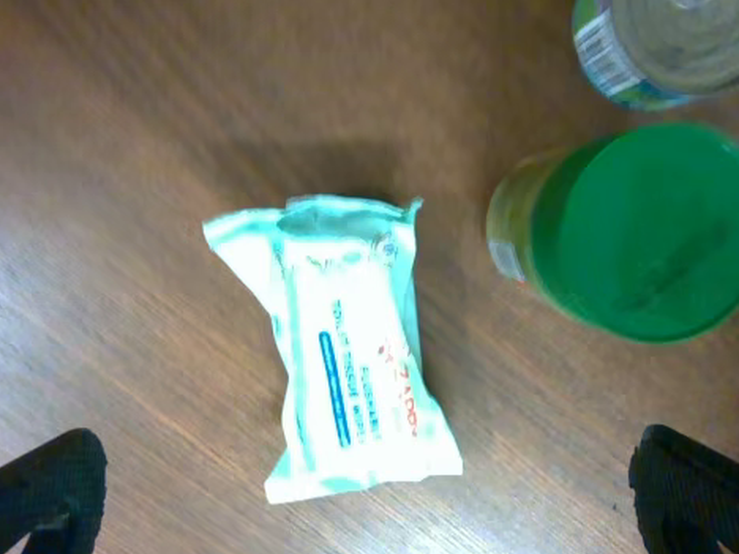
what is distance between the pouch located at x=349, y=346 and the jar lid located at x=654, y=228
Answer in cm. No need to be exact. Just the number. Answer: 11
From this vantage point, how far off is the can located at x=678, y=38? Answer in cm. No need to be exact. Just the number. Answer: 19
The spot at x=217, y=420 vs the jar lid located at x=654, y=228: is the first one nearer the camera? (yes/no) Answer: no
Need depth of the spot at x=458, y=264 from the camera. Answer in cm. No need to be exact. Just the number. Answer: 23
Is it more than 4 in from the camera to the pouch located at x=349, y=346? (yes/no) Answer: yes
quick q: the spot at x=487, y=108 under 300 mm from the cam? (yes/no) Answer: yes
